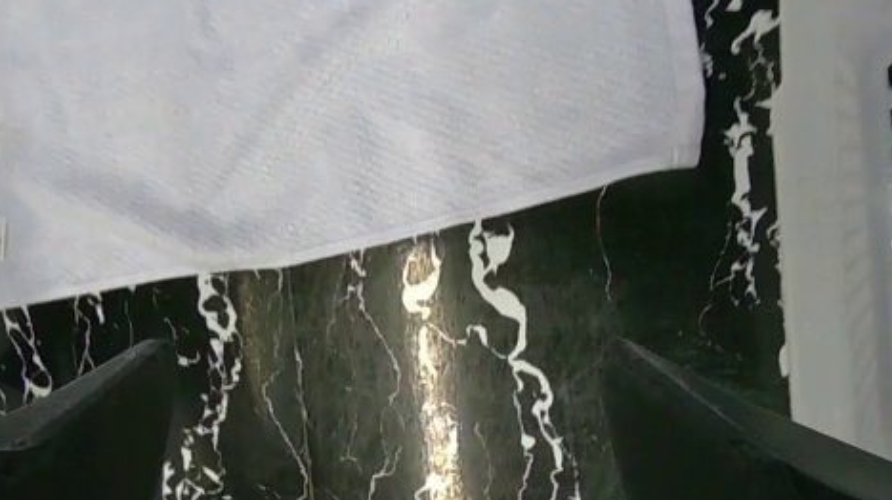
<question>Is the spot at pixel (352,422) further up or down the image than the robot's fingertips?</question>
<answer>down</answer>
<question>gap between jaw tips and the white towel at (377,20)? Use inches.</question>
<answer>11 inches</answer>
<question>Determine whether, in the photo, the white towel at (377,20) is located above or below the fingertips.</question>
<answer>above</answer>
